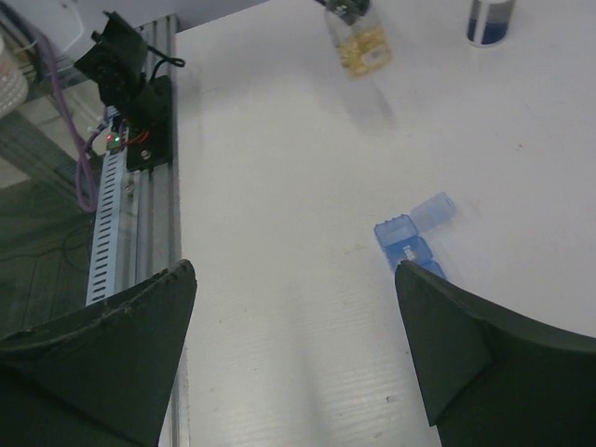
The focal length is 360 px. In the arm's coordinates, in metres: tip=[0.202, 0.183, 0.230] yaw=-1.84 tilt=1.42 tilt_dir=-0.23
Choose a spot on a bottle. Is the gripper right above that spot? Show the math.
Bottle: at (357, 32)
Spot straight below the gripper: (350, 363)
Error right in the picture ≈ 0.041 m
Error up in the picture ≈ 0.266 m
Picture right, in the arm's axes = (cos(yaw), sin(yaw)) = (cos(-1.84), sin(-1.84)) = (-0.266, -0.964)
Picture up, in the arm's axes = (-sin(yaw), cos(yaw)) = (0.964, -0.266)
Move = error right × picture right + error up × picture up = 0.041 × (-0.266, -0.964) + 0.266 × (0.964, -0.266) = (0.246, -0.110) m
Target = tip + move = (0.202, 0.183) + (0.246, -0.110) = (0.448, 0.073) m
Length of the move = √(0.246² + (-0.110)²) = 0.269 m
Lined up (within 0.02 m)? 0.269 ≥ 0.02, so no
